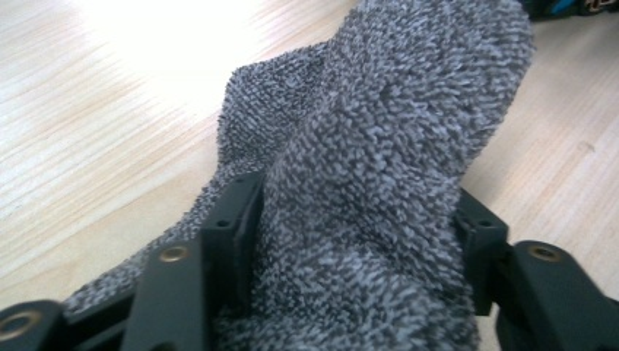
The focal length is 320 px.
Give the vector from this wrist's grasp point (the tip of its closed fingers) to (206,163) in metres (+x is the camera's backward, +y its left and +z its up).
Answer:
(-0.020, 0.053, 0.013)

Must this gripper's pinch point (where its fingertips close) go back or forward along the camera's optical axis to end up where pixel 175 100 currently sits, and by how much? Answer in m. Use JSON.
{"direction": "forward", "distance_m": 0.042}

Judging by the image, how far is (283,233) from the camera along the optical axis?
7.7cm

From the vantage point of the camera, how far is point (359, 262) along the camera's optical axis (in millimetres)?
69

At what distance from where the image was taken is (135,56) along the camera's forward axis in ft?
0.574

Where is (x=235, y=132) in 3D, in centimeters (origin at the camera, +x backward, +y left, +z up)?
(-10.8, 2.5, 1.5)

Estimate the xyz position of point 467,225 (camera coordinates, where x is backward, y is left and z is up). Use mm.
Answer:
(-70, -35, -11)

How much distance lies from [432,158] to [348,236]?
26 mm

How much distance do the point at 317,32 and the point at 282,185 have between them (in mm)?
127

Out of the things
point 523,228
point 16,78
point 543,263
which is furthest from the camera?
point 16,78

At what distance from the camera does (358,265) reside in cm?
6.8

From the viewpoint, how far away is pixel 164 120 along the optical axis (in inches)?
5.83

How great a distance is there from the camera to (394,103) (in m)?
0.072

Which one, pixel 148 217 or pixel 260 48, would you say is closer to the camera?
pixel 148 217

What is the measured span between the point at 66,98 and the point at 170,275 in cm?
15.1

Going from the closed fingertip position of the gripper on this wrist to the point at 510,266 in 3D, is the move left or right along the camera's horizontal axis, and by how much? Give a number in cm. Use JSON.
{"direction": "right", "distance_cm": 3.2}

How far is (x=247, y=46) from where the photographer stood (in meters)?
0.174

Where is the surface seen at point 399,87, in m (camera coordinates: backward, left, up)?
(-0.072, -0.020, 0.020)

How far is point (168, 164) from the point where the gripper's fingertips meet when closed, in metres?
0.074

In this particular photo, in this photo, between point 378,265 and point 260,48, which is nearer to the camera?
point 378,265

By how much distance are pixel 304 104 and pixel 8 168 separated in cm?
13.8

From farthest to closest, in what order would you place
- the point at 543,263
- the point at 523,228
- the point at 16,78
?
the point at 16,78
the point at 523,228
the point at 543,263

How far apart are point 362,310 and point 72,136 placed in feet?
0.504

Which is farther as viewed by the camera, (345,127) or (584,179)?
(584,179)

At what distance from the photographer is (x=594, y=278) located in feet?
0.330

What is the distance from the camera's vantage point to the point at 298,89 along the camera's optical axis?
10.1 cm

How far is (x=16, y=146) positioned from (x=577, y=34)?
28.3 cm
